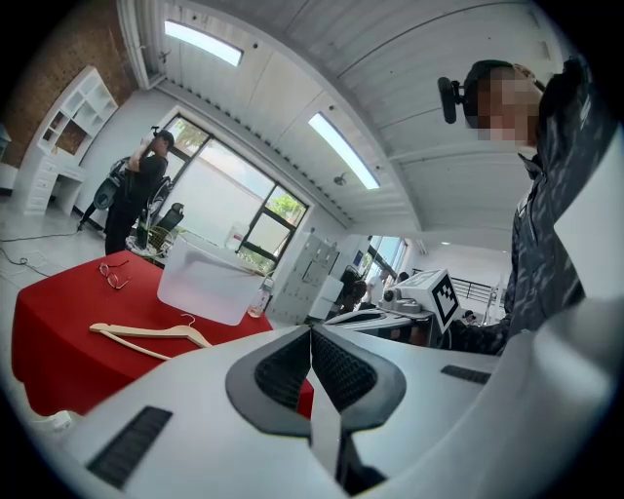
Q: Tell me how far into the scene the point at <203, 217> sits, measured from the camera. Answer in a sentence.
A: In this image, the depth of the point at <203, 217> is roughly 7.4 ft.
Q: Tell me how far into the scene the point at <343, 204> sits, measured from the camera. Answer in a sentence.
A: In this image, the depth of the point at <343, 204> is roughly 10.2 ft.
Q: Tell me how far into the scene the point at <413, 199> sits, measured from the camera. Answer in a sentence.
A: In this image, the depth of the point at <413, 199> is roughly 6.0 ft.
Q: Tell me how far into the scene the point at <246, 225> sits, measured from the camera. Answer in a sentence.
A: In this image, the depth of the point at <246, 225> is roughly 7.2 ft.
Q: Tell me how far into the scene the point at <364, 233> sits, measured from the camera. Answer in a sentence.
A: In this image, the depth of the point at <364, 233> is roughly 10.3 ft.
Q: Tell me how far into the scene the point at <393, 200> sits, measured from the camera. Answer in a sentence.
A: In this image, the depth of the point at <393, 200> is roughly 7.4 ft.
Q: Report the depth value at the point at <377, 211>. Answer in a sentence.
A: By my estimate, the point at <377, 211> is 9.0 ft from the camera.
